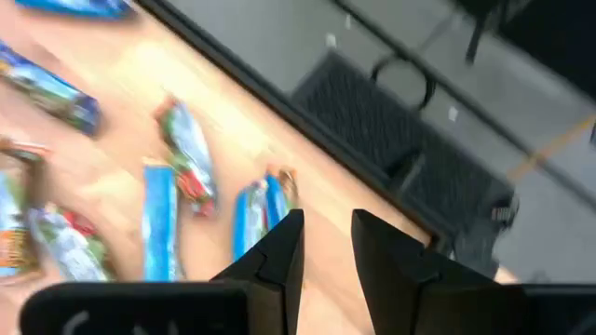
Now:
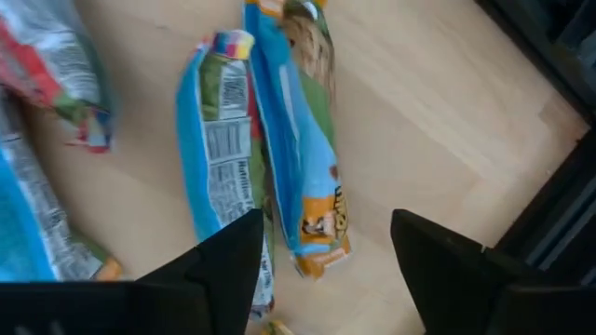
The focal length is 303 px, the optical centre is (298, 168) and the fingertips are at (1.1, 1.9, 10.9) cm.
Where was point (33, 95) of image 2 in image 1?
[193, 193]
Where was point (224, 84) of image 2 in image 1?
[256, 196]
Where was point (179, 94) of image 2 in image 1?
[239, 200]
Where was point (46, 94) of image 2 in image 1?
[197, 193]
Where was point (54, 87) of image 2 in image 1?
[202, 191]
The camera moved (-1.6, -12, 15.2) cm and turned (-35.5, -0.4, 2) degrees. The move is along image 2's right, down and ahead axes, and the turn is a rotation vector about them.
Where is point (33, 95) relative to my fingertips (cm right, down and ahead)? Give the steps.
Same point in image 1: (193, 193)
Lens distortion: small
Without the rotation = (193, 193) rotated by (35.5, 0.4, -2) degrees = (177, -8)
Disparity in x = 177 - 33 = 144 px
Pixels from centre = 177 - 298 = -121 px
Depth = (focal length · move right - pixels from centre · move ahead) / disparity = (303 · (-1.6) - (-121) · 15.2) / 144 = (-484.8 - (-1839.2)) / 144 = 1354.4 / 144 = 9.4 cm
Right of the camera = (x - centre x) · depth / focal length = (33 - 298) · 9.4 / 303 = -8.2 cm
Down from the camera = (y - centre y) · depth / focal length = (95 - 168) · 9.4 / 303 = -2.3 cm
Offset = (right, down, depth) - fingertips = (-8.2, -2.3, 9.4) - (1.1, 1.9, 10.9) = (-9.3, -4.2, -1.5) cm
Between the fingers? no
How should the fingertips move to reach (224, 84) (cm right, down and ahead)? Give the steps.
Same point in image 1: (256, 196)
Lens distortion: small
Without the rotation = (256, 196) rotated by (35.5, 0.4, -2) degrees = (250, -7)
Disparity in y = -7 - 84 = -91 px
Pixels from centre = -7 - 168 = -175 px
Depth = (focal length · move down - pixels from centre · move ahead) / disparity = (303 · (-12) - (-175) · 15.2) / (-91) = (-3636 - (-2660)) / (-91) = -976 / (-91) = 10.7 cm
Right of the camera = (x - centre x) · depth / focal length = (224 - 298) · 10.7 / 303 = -2.6 cm
Down from the camera = (y - centre y) · depth / focal length = (84 - 168) · 10.7 / 303 = -3.0 cm
Offset = (right, down, depth) - fingertips = (-2.6, -3.0, 10.7) - (1.1, 1.9, 10.9) = (-3.7, -4.9, -0.2) cm
Between the fingers? no
